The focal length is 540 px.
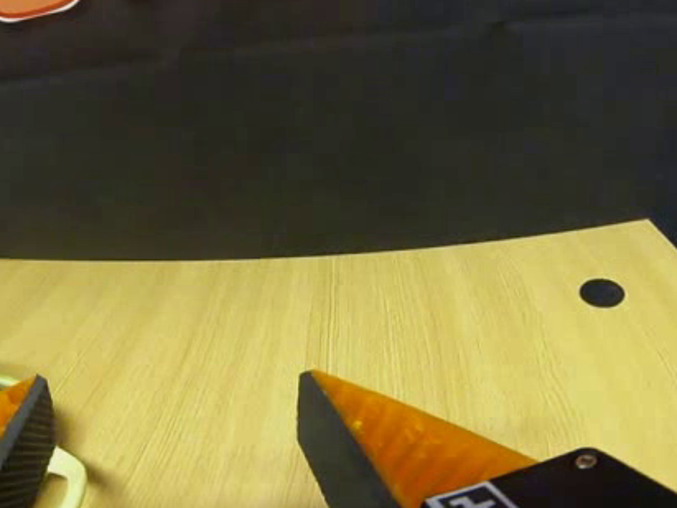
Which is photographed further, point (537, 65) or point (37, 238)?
point (37, 238)

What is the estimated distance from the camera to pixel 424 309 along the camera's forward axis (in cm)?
57.2

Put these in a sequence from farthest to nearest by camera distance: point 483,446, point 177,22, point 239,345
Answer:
point 239,345 > point 177,22 > point 483,446

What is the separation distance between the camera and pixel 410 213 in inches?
24.12

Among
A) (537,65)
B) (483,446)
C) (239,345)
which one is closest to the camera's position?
(483,446)

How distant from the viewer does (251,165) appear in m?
0.554

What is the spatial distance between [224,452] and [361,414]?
1.091 feet

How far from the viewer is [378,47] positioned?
0.458 metres

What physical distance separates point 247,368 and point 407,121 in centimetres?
31.6

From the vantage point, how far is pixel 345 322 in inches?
22.13

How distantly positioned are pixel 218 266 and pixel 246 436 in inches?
11.31

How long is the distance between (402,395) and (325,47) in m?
0.365

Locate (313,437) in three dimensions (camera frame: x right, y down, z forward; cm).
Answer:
(-0.3, 6.3, 15.2)

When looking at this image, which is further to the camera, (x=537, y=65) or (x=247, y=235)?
(x=247, y=235)

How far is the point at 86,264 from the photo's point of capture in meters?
0.667

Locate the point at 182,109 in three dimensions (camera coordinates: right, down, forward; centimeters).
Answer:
(-15.5, -16.5, 49.8)

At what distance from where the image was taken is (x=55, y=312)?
0.580 meters

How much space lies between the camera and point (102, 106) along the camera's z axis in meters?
0.489

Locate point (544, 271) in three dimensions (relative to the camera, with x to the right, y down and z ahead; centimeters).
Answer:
(24.7, 3.3, 59.9)

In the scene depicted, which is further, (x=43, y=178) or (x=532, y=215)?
(x=532, y=215)

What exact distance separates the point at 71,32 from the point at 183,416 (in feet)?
1.435

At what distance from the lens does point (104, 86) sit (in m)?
0.472

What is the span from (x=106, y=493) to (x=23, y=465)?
332mm
